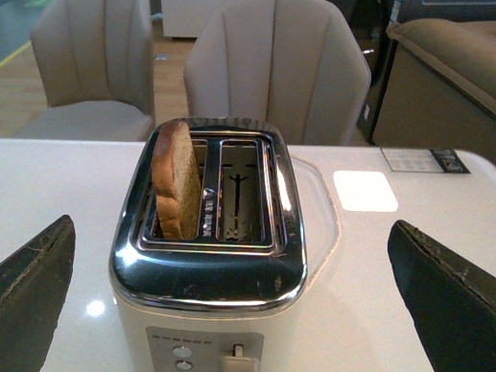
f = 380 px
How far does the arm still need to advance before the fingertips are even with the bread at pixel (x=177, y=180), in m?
0.198 meters.
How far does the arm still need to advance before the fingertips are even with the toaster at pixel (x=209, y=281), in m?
0.108 meters.
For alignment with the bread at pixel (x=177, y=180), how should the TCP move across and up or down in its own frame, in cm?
Left: 2.8 centimeters, down: 12.3 centimeters.
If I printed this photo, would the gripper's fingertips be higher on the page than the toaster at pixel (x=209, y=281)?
Yes.
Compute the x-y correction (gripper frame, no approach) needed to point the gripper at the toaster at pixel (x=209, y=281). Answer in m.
Left: 0.001 meters, down: 0.146 meters.
